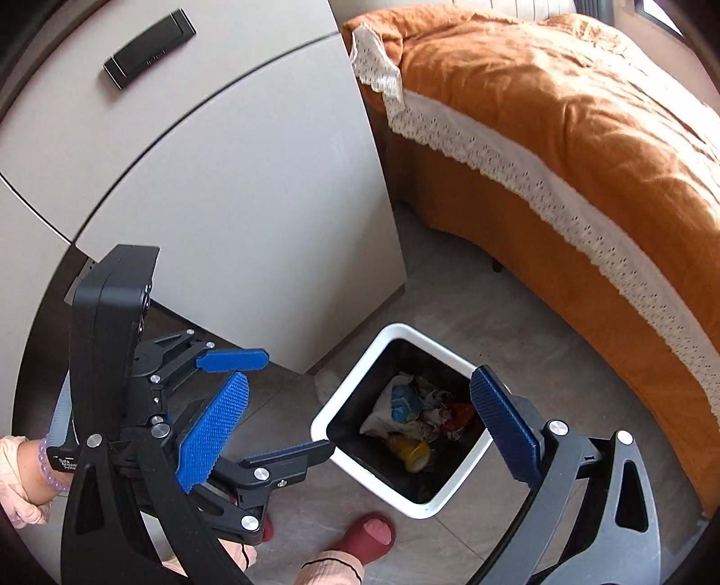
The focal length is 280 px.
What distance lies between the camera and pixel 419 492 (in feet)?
0.971

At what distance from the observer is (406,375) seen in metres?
0.541

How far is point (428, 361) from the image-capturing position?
1.300 feet

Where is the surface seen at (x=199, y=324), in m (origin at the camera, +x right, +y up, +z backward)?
(-0.207, -0.038, -0.313)

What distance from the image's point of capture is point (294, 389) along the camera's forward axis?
2.225 feet

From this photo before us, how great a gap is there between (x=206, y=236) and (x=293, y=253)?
126 millimetres

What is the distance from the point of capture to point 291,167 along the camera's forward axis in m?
0.270

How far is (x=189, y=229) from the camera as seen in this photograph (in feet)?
0.770

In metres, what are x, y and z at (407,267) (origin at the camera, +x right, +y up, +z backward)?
(0.133, 0.079, -0.754)

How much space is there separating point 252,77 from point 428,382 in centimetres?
55.6

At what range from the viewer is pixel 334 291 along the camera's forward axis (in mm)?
478

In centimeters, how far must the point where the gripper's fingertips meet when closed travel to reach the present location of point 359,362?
24.7

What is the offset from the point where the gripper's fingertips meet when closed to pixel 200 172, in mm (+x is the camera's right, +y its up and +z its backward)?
(-147, 150, -77)

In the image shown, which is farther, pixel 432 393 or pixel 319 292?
pixel 432 393

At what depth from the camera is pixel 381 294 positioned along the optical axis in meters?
0.605

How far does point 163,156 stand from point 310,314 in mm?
353

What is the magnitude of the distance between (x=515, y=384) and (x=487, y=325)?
0.539ft

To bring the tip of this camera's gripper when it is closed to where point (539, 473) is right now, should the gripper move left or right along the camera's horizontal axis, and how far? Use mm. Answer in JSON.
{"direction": "right", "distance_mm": 50}

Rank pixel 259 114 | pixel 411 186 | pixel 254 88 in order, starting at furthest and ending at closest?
pixel 411 186, pixel 259 114, pixel 254 88

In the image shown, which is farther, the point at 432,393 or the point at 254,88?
the point at 432,393

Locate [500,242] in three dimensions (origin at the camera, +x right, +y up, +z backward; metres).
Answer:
(0.280, 0.106, -0.491)

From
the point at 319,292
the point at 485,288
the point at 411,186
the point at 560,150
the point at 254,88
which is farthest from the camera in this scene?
the point at 485,288

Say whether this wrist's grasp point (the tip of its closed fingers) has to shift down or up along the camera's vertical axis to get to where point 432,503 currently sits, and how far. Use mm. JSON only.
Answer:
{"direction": "down", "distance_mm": 219}

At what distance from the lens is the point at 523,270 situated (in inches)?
19.22

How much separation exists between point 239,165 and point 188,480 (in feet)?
0.849

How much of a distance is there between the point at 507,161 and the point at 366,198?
0.708 feet

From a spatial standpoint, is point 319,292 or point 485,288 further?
point 485,288
